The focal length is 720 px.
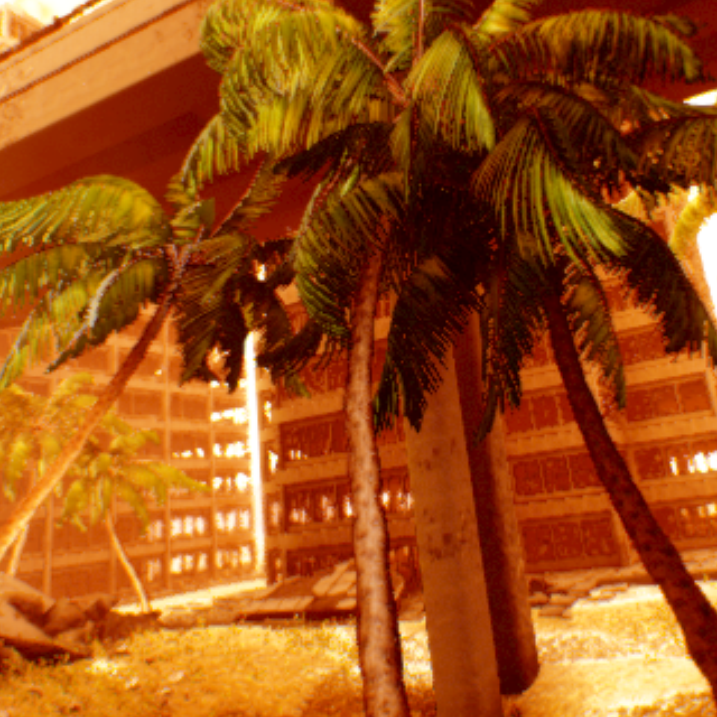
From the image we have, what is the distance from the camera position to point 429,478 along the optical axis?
58.0 feet

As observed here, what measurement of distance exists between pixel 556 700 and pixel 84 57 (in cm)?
2154

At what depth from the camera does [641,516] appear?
25.3 ft

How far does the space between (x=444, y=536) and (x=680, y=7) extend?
15.4 metres

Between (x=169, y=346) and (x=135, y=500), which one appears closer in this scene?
(x=135, y=500)

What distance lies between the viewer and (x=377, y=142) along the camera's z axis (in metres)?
9.94

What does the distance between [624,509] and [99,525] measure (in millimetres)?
59003

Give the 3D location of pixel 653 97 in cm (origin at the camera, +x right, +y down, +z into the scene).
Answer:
(414, -367, 936)

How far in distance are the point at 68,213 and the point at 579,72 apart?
7.96 metres

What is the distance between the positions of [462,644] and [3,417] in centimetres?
2732

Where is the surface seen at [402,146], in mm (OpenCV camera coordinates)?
(553, -2589, 8400)

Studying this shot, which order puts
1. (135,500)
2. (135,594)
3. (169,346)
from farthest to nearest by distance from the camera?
1. (169,346)
2. (135,594)
3. (135,500)

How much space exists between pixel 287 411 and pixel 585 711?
22.5 meters

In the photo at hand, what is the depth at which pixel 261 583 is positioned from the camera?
53325 mm

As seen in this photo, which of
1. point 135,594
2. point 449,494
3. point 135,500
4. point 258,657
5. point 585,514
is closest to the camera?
point 449,494

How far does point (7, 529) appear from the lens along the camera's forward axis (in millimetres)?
14641

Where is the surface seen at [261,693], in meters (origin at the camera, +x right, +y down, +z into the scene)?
(-2.30, 8.19, 19.33)

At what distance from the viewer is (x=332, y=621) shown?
28.4 m

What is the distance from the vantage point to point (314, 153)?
10104mm

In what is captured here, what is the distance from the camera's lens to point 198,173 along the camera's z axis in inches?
381

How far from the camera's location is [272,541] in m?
42.9

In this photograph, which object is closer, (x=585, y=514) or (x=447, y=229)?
(x=447, y=229)

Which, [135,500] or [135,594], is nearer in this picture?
[135,500]
